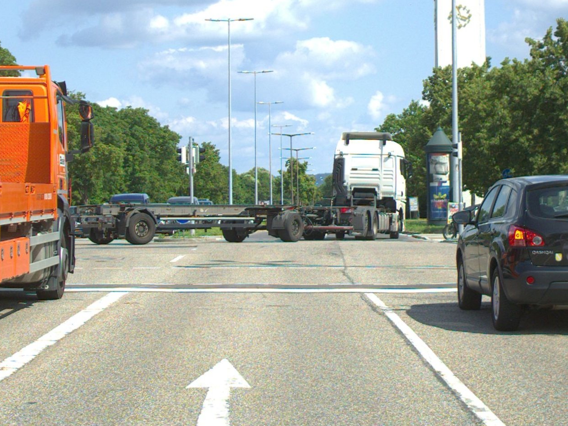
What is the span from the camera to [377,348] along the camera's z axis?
46.7ft

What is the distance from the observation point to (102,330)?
16.3 meters

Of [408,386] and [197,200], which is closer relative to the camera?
[408,386]

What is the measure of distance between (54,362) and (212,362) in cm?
141

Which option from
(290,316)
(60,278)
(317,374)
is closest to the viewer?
(317,374)

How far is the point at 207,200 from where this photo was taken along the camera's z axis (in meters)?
44.4

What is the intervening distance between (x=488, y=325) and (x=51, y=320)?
4.81m

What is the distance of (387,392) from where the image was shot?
11334 millimetres

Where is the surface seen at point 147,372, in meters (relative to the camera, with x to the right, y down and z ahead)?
(-1.11, 1.29, 12.59)

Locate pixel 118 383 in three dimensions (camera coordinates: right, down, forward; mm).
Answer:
(-1273, 1295, 11901)

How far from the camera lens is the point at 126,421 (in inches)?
393

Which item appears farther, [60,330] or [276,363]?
[60,330]

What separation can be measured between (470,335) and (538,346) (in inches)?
37.7

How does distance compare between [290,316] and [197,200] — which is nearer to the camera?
[290,316]

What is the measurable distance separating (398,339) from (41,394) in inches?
187

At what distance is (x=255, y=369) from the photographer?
41.6ft

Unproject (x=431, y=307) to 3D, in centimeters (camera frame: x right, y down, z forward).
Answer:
(179, 114, 1888)

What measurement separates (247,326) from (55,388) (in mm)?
5098

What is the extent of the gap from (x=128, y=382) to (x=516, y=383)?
2969mm

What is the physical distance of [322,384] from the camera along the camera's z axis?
455 inches

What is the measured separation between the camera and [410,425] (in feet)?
32.0

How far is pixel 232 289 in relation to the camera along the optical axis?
22072mm

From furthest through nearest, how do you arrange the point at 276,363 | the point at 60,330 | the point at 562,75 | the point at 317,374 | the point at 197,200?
the point at 562,75, the point at 197,200, the point at 60,330, the point at 276,363, the point at 317,374
